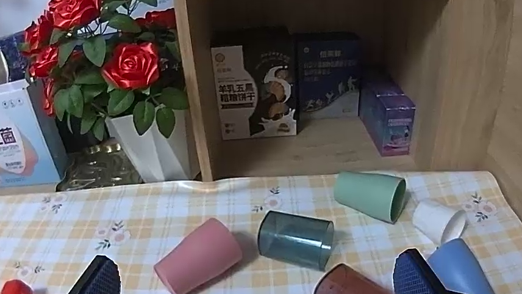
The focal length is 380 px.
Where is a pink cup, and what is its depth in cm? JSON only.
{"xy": [200, 257], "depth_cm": 47.4}
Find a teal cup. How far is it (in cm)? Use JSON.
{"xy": [296, 239], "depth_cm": 49.0}
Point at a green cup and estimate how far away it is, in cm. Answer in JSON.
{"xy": [371, 196], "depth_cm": 55.9}
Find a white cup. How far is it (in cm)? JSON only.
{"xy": [439, 220], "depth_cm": 49.7}
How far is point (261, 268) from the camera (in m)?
0.519
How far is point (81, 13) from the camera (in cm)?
43.9
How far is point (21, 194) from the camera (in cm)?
70.6
